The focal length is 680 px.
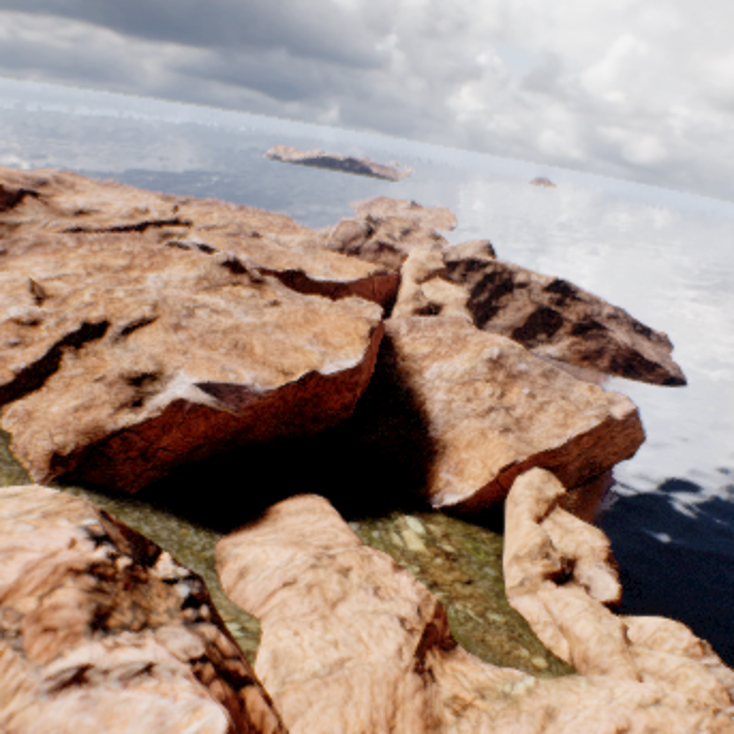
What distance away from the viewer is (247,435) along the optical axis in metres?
45.4

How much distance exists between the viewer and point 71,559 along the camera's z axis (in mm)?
22112

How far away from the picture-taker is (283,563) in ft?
105

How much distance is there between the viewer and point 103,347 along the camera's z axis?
152 ft

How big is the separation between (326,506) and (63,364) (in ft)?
61.4

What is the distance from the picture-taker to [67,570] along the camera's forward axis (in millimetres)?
21597

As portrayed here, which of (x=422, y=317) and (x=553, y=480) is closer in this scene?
(x=553, y=480)

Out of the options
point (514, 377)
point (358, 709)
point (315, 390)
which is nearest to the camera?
point (358, 709)

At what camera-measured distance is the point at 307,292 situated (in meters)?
79.3

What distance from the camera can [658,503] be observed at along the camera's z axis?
59.5 metres

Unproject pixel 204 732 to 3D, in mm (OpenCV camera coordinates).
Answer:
(-4561, 10315, 18247)

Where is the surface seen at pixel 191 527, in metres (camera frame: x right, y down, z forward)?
(-9.39, 8.77, 36.26)

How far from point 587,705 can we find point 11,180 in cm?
8143

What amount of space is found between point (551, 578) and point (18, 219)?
219ft

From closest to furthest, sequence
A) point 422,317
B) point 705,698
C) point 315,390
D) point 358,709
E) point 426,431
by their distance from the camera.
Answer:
point 358,709 < point 705,698 < point 315,390 < point 426,431 < point 422,317

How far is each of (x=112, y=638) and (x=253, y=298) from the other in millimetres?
44814

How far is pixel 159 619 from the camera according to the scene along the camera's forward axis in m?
22.3

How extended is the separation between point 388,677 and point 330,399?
25526 millimetres

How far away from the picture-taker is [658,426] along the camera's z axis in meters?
76.1

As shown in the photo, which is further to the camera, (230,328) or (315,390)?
(230,328)

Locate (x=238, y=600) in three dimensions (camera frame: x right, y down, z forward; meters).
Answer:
(-6.02, 11.09, 31.31)

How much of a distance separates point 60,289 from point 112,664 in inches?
1663

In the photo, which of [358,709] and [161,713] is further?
[358,709]
